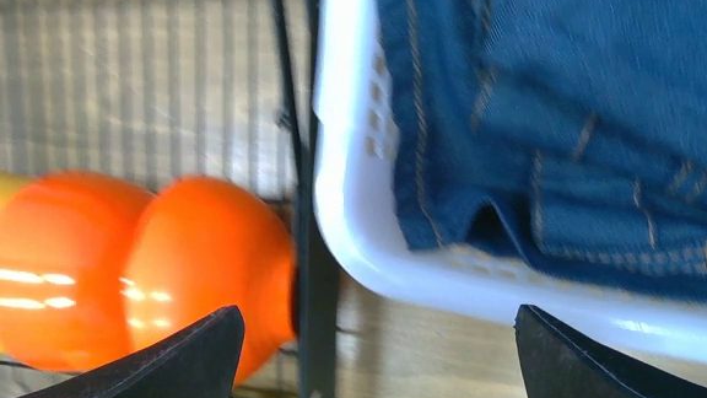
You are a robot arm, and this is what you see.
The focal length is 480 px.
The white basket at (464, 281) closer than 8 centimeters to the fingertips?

yes

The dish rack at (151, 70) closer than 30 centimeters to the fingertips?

yes

